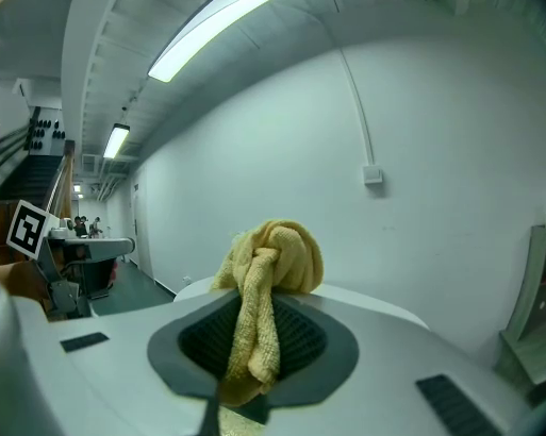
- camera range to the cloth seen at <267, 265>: 0.1 m
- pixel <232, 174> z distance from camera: 1.2 m
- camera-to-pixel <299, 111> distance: 0.9 m
